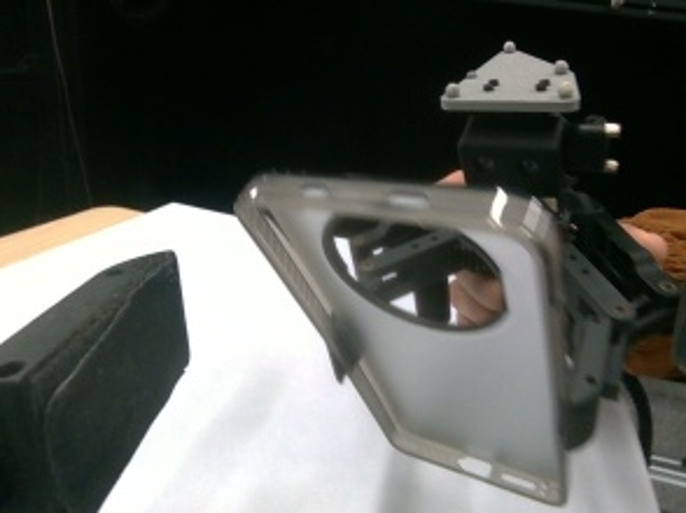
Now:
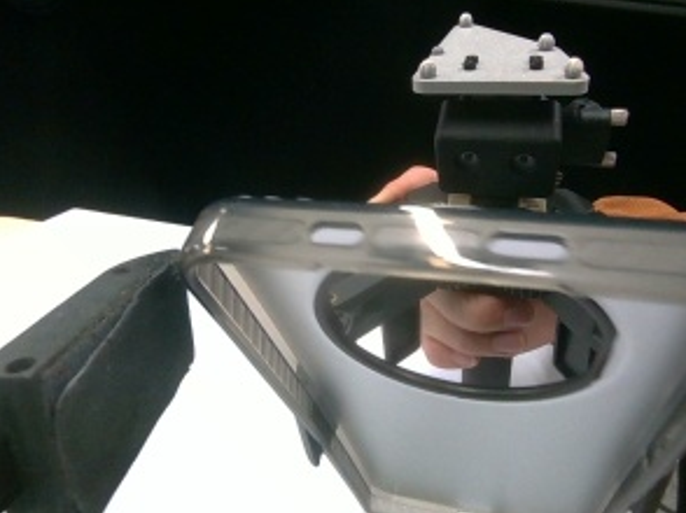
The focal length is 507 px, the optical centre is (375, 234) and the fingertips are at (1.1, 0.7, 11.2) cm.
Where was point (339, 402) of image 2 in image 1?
[361, 339]
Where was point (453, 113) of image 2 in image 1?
[477, 125]
